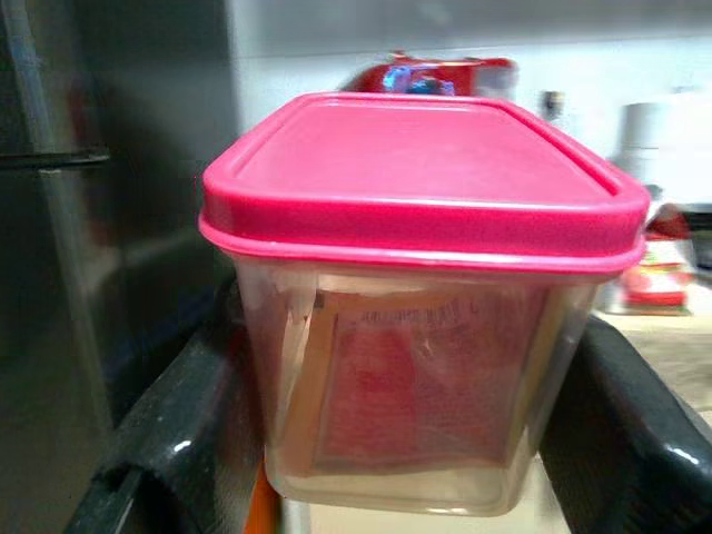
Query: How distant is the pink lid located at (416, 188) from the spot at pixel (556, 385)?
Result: 0.040 m
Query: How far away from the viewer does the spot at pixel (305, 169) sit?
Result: 0.067 m
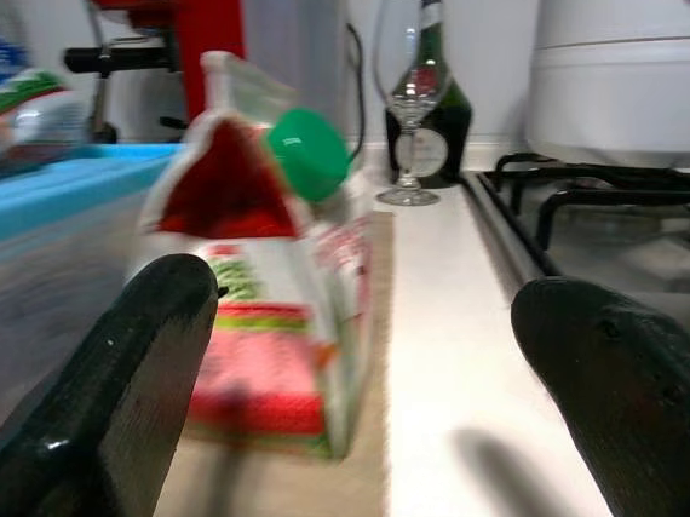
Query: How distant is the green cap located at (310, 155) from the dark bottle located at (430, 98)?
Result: 0.358 m
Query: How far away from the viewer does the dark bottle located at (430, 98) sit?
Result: 0.462 m
